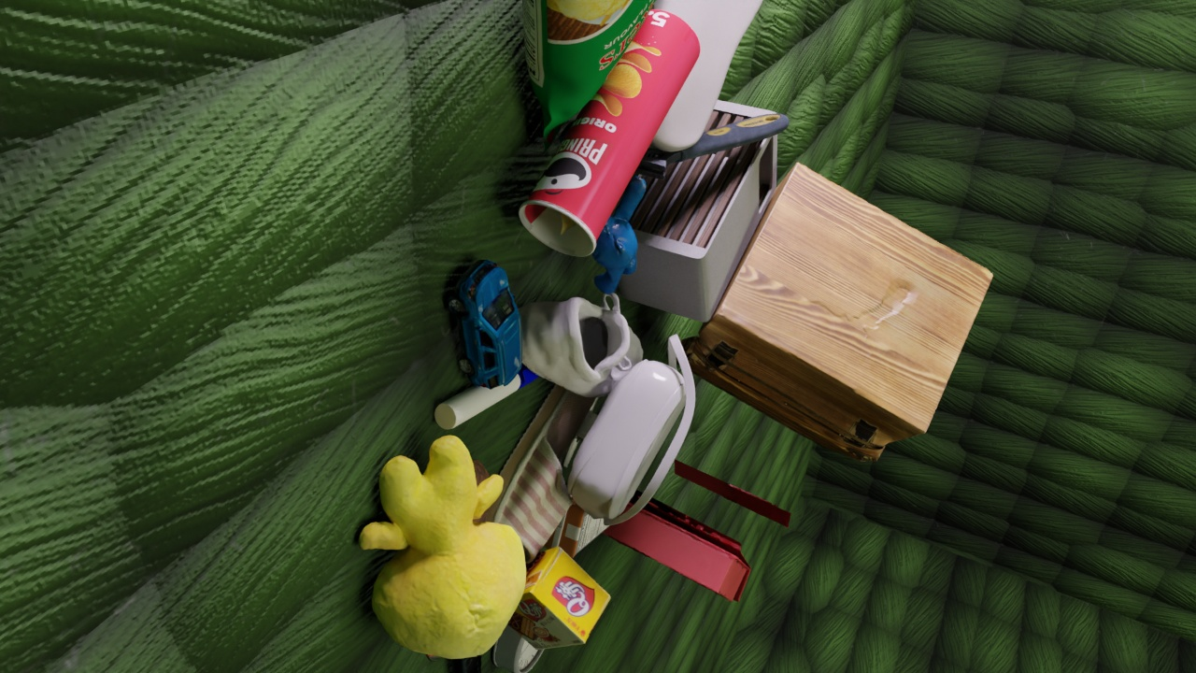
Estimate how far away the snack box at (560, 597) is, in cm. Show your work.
Endpoints: (580, 566), (534, 647)
Real size ≈ 10.0 cm
Size in pixels = √((580 − 534)² + (647 − 566)²) = 93 px
Focal length ≈ 860 px
Depth = focal length × real size / size in pixels = 860 × 10.0 / 93 = 92.5 cm
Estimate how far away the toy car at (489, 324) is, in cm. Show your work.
Endpoints: (478, 261), (501, 386)
Real size ≈ 10.6 cm
Size in pixels = √((501 − 478)² + (386 − 261)²) = 127 px
Depth = focal length × real size / size in pixels = 860 × 10.6 / 127 = 71.8 cm
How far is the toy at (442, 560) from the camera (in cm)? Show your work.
Endpoints: (444, 435), (444, 659)
Real size ≈ 18.4 cm
Size in pixels = 659 − 435 = 224 px
Depth = focal length × real size / size in pixels = 860 × 18.4 / 224 = 70.6 cm
